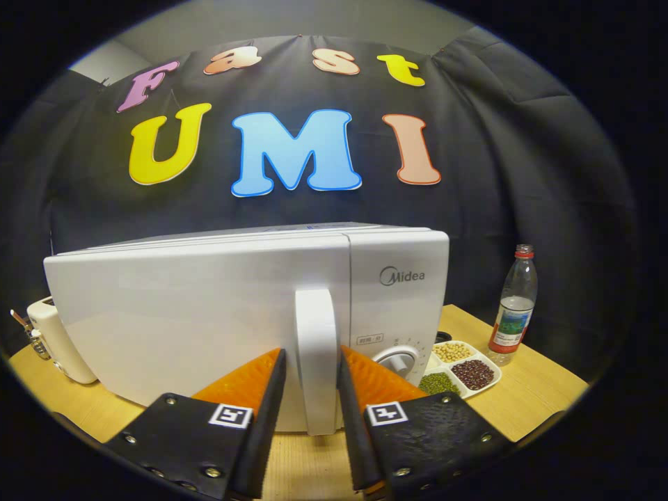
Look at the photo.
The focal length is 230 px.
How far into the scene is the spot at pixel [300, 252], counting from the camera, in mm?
120 millimeters
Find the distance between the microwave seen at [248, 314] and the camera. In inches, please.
4.7 inches
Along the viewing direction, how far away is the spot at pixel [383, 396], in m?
0.078 meters
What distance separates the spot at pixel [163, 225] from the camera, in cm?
49.1 centimeters
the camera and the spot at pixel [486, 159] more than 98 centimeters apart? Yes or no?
no
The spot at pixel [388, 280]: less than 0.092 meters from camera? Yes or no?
no
